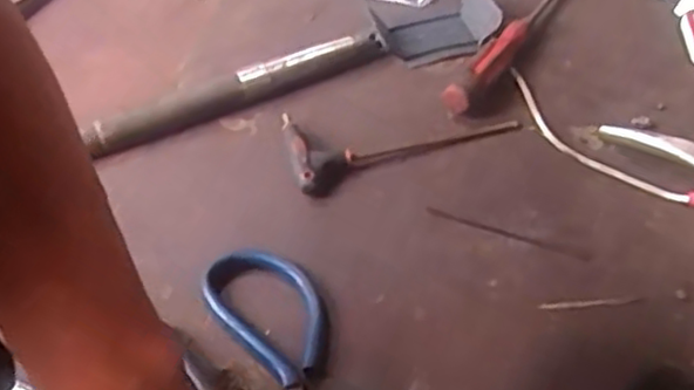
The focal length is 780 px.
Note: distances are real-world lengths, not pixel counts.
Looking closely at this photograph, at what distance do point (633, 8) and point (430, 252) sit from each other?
321 mm

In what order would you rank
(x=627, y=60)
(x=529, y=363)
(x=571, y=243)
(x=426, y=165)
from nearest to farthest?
1. (x=529, y=363)
2. (x=571, y=243)
3. (x=426, y=165)
4. (x=627, y=60)

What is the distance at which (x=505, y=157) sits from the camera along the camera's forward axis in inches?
21.63

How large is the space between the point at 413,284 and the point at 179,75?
0.282 meters

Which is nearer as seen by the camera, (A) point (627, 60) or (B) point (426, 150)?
(B) point (426, 150)

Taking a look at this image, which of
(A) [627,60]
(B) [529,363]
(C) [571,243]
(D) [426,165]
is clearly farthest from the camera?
(A) [627,60]

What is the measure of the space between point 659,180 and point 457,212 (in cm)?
13.4

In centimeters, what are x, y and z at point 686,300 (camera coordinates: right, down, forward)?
(19.6, 6.1, 44.7)

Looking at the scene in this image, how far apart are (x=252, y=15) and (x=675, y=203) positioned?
0.394 meters

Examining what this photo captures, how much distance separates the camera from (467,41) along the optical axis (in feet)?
2.109

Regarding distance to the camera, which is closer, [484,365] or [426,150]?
[484,365]

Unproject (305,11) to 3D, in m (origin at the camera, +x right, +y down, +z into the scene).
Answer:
(-0.037, -0.163, 0.687)

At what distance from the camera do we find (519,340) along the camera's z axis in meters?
0.448

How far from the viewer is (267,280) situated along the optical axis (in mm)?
486

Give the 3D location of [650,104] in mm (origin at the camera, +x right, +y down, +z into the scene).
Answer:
(223, -67, 566)

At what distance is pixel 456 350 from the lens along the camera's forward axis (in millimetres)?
445

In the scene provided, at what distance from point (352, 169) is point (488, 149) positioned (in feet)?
0.326

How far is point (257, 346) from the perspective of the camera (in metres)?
0.449

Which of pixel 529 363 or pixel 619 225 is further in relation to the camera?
pixel 619 225

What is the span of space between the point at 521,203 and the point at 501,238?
34 mm

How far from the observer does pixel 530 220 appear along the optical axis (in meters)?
0.504

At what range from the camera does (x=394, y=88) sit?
2.002ft

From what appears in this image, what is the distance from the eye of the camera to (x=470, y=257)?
490 mm
